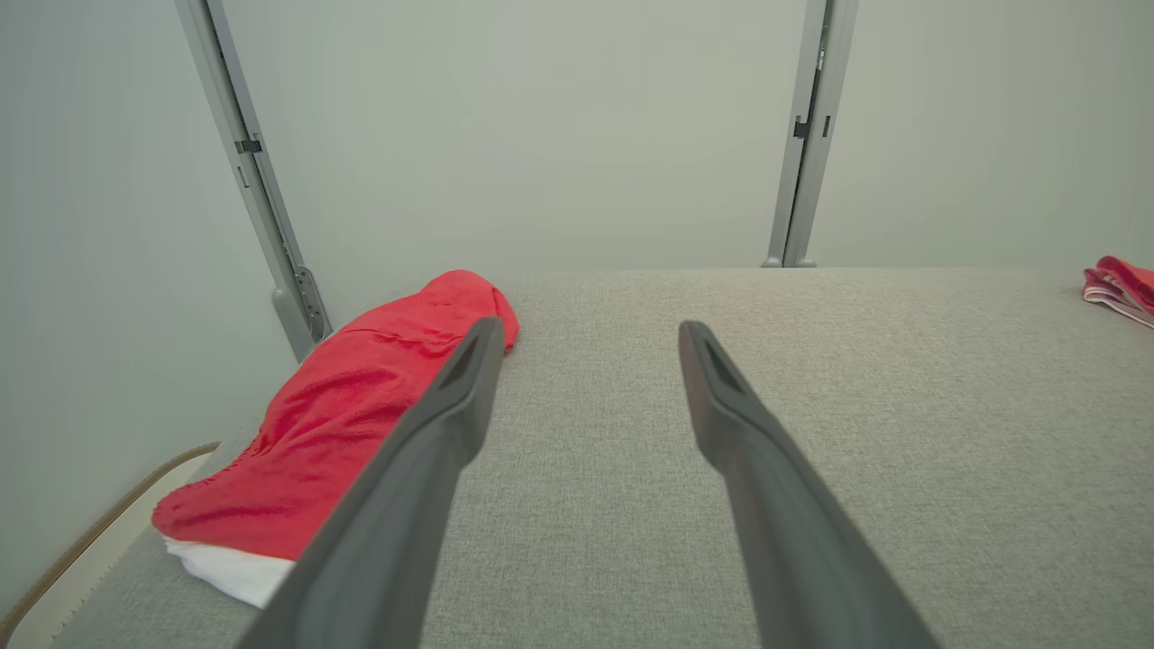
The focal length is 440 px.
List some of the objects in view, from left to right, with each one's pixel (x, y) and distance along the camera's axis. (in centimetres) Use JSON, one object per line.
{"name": "white cloth", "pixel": [249, 578], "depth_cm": 20.8}
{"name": "red cloth", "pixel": [330, 418], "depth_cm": 25.8}

